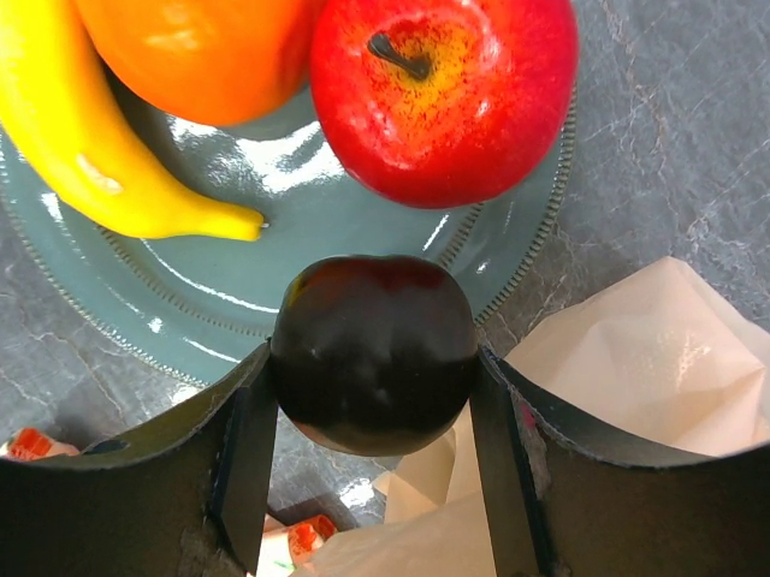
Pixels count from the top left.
(1) Please compute the straight-line distance between the banana @ <60, 113> and the apple @ <442, 95>. Reply in plain English.
Solution: A string stretched from the banana @ <60, 113> to the apple @ <442, 95> would measure 0.123 meters.
(2) Grasp planning: width of the dark round fruit @ <375, 363>? Reply in plain English.
Solution: The span of the dark round fruit @ <375, 363> from edge to edge is 0.057 meters.
(3) Tell me the distance from the camera to the apple @ <442, 95>. Reply in plain English.
Solution: The distance from the camera to the apple @ <442, 95> is 0.120 meters.
